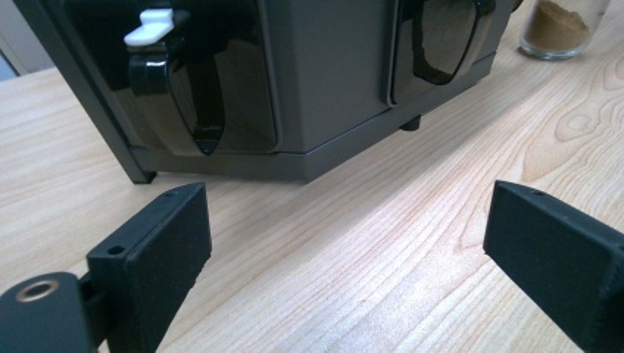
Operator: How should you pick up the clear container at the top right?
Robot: Gently, keeping it upright
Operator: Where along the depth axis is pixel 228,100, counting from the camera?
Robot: 9.3 cm
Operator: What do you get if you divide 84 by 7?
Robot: 84 divided by 7 is 12.
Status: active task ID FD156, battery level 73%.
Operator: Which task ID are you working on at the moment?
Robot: The active task ID is FD156.
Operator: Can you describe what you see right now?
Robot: I see a dark appliance with handled, drawer-like fronts on a light wood-grain surface, a clear container of brown powder behind it, and black gripper fingers in the foreground.
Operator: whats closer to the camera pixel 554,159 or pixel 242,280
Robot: pixel 242,280
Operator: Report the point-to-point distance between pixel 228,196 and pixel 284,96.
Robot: 4.6 cm
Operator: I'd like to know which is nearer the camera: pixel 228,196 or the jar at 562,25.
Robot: pixel 228,196
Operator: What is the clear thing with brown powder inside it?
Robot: A glass jar
